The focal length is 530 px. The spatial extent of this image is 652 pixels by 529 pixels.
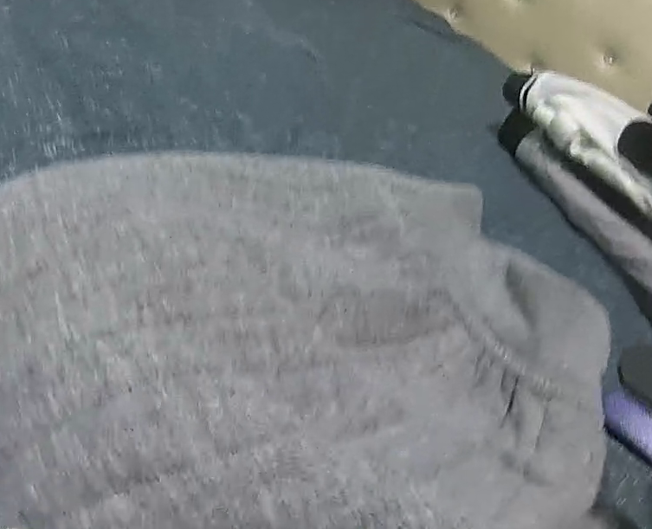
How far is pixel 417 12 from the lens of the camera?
906 mm

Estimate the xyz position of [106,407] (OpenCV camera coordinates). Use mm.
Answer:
(-50, 32, 111)

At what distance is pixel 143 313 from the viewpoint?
13.3 cm

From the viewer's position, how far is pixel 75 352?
0.118m

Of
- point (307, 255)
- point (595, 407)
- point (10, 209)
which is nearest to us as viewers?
point (10, 209)

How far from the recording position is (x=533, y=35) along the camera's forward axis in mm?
807

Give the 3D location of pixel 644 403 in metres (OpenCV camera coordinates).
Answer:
(0.156, 0.052, 0.219)

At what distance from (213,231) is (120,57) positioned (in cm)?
32.0

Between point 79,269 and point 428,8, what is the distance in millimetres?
994

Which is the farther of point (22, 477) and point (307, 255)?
point (307, 255)

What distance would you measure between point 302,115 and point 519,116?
27.1 centimetres

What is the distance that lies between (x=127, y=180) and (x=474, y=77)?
2.287ft

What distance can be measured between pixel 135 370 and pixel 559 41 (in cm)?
88.8

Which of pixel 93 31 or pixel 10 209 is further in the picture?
pixel 93 31

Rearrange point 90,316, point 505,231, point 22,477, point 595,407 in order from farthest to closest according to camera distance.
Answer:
1. point 505,231
2. point 595,407
3. point 90,316
4. point 22,477

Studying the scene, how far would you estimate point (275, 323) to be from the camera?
0.507 ft

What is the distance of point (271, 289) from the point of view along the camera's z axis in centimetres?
16.2

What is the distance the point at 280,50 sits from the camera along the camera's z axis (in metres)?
0.543

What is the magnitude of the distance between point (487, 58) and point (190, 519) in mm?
908

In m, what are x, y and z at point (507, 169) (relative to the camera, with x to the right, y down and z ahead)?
(0.193, -0.107, 0.542)

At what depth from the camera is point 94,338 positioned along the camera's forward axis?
122 mm

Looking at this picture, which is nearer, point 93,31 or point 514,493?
point 514,493

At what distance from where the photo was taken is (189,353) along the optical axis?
0.130 m
